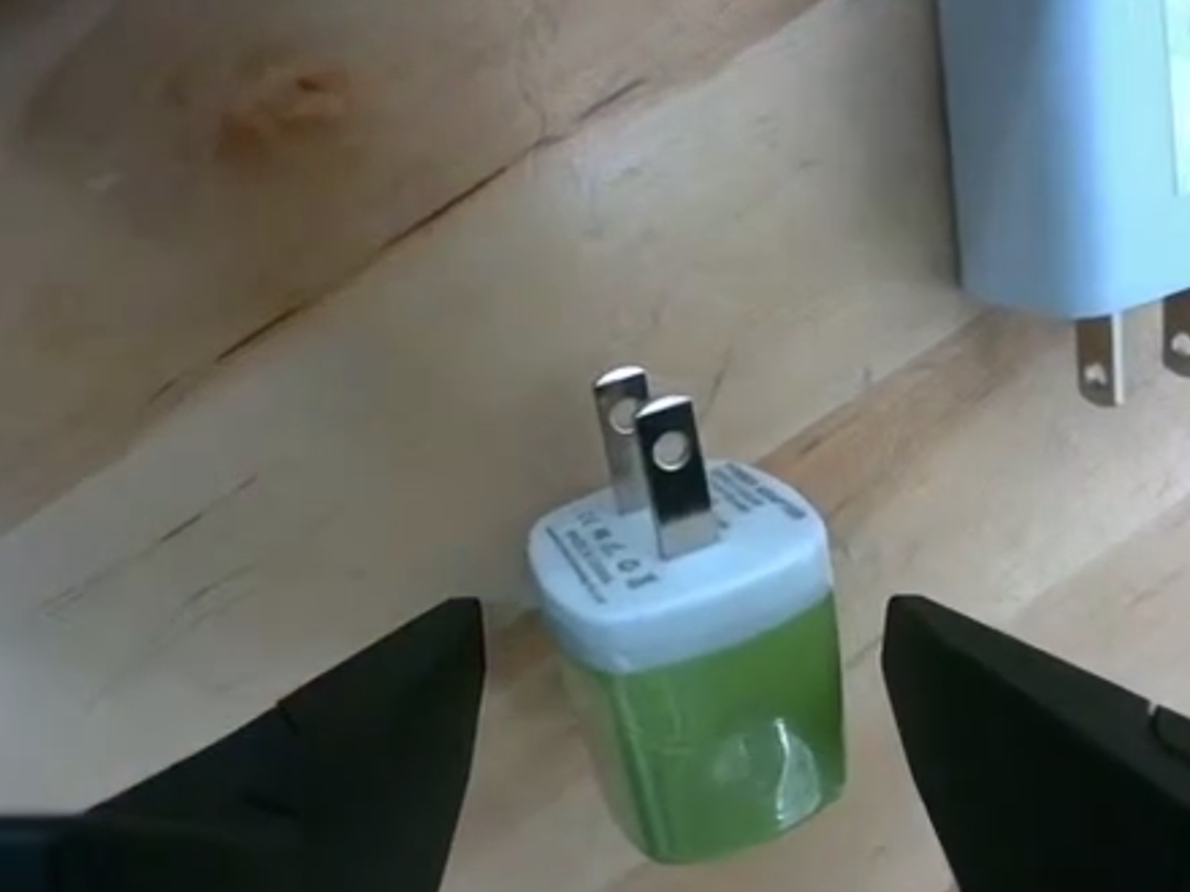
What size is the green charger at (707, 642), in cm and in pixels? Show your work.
Physical span ~ 5.0 cm
Edge pixels: (618, 373), (772, 836)
Apparent span = sqrt((772 - 618)**2 + (836 - 373)**2) = 488 px
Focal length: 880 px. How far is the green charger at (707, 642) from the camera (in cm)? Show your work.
Distance = focal length * physical span / apparent span = 880 * 5.0 / 488 = 9.0 cm
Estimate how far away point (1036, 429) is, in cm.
11.8
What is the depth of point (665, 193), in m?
0.095
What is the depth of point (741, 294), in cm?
10.1
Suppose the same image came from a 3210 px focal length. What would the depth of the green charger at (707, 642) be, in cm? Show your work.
Distance = focal length * physical span / apparent span = 3210 * 5.0 / 488 = 32.9 cm
